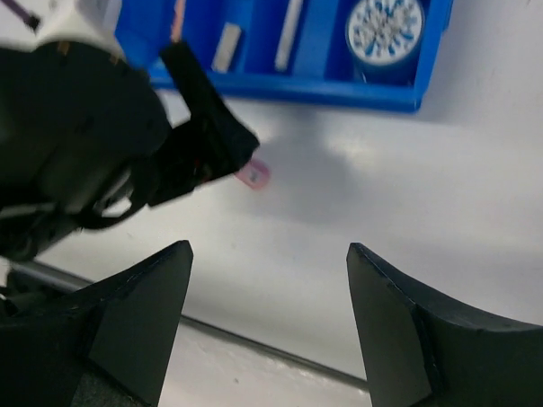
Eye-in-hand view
the small whitish block at x=226, y=46 observed depth (cm) ... 40.5
the thin white pen at x=289, y=32 depth (from camera) (cm) ... 37.2
farthest of point x=502, y=54 and point x=155, y=333 ... point x=502, y=54
point x=447, y=138 depth (cm) ... 33.7
